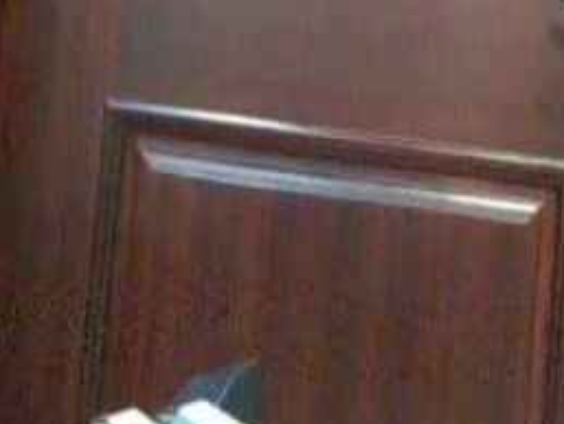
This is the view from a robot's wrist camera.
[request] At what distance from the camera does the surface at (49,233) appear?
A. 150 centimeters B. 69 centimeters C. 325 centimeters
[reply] B. 69 centimeters
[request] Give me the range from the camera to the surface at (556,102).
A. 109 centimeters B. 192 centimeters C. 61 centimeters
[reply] C. 61 centimeters
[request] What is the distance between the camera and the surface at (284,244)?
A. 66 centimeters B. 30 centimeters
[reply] A. 66 centimeters
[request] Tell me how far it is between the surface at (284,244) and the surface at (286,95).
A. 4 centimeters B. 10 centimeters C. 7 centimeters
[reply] B. 10 centimeters
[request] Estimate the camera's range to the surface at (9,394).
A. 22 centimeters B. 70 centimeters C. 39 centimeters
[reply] B. 70 centimeters
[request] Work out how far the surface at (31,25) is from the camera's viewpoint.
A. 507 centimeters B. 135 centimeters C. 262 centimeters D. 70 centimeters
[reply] D. 70 centimeters
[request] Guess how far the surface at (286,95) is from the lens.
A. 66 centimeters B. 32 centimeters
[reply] A. 66 centimeters
